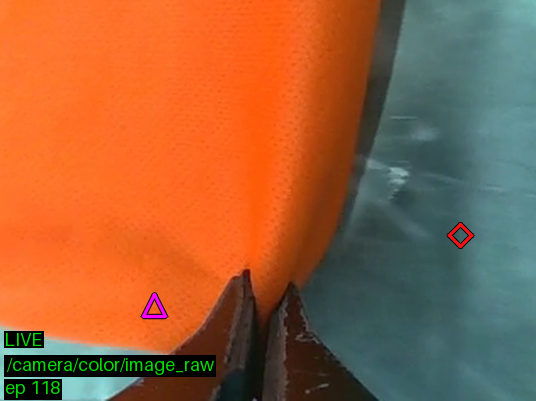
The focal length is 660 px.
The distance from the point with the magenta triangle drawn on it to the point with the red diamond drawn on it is 3.0 inches.
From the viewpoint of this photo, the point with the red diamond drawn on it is 5.6 inches away.
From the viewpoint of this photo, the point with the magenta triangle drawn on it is 6.4 inches away.
